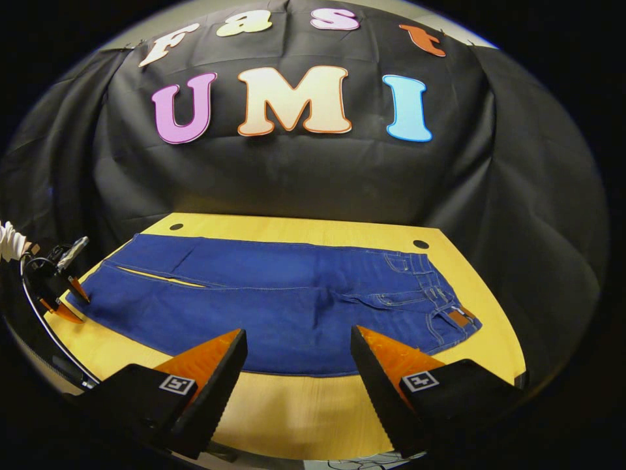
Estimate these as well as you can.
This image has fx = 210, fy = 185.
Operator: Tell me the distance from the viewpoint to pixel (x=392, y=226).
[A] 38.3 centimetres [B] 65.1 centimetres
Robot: B
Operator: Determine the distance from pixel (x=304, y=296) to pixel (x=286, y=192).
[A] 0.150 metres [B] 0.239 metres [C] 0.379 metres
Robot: C
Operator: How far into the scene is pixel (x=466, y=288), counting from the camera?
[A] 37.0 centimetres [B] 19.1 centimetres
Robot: A
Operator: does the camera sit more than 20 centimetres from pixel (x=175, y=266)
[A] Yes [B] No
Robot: A
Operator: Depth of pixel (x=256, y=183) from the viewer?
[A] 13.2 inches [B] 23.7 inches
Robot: B
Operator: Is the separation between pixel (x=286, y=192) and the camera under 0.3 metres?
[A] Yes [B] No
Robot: B
